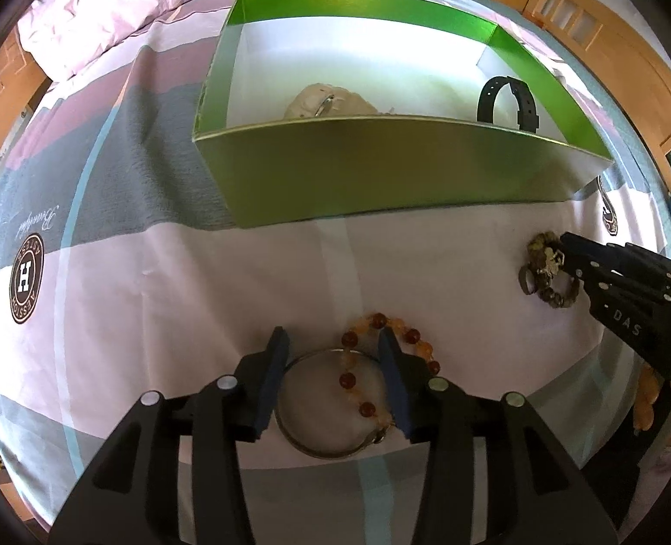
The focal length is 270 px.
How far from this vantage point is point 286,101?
165mm

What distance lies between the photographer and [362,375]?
0.399 feet

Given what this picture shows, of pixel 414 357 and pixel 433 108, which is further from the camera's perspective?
pixel 433 108

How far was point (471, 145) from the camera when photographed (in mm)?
94

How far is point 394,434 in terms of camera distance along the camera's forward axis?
0.375 feet

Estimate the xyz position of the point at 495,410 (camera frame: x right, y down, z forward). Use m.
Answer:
(0.049, 0.043, 0.063)

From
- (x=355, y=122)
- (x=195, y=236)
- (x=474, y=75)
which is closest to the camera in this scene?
(x=355, y=122)

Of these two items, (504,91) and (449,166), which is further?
(504,91)

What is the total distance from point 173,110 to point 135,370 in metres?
0.195

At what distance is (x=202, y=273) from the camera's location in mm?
126

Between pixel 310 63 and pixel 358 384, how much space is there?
0.250 metres

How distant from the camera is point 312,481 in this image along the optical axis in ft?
0.337

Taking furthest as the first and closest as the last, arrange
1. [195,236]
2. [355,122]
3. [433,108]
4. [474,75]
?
1. [474,75]
2. [433,108]
3. [195,236]
4. [355,122]

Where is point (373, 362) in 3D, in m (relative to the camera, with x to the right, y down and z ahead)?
(0.019, 0.044, 0.124)

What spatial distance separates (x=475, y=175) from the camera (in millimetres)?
119

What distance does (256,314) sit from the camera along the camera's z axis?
12.4 centimetres

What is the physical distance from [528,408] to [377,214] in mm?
121

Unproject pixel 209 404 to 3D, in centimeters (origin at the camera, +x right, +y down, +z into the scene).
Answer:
(-3.7, 3.9, 6.5)

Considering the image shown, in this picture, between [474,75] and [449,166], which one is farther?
[474,75]

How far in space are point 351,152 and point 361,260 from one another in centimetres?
6.0

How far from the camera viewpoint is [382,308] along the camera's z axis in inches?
5.19

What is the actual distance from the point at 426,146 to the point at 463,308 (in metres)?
0.090

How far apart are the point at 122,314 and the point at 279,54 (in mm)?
250
